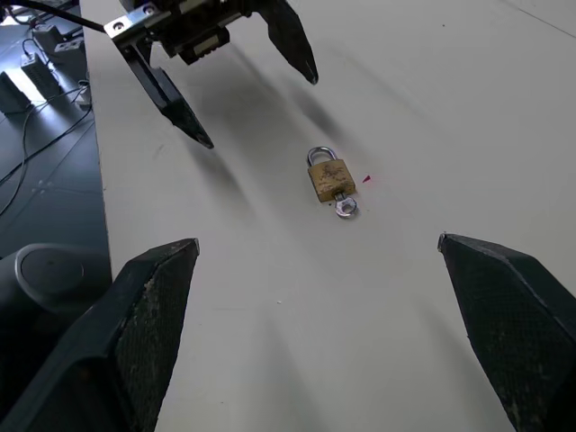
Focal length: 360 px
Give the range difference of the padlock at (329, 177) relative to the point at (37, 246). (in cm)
-13.1 centimetres.

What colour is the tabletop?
The tabletop is a pale greyish white.

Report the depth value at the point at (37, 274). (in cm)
32.8 centimetres.

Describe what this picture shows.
A brass-coloured padlock with a key in it lies on a pale table, with dark gripper fingers at the lower edges and another robot gripper reaching in from the top.

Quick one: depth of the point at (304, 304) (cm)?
18.3 centimetres.

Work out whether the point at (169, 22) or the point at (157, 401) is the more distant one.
The point at (169, 22).

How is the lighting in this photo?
The table is evenly lit with soft shadows, while the area at the left beyond it is darker.

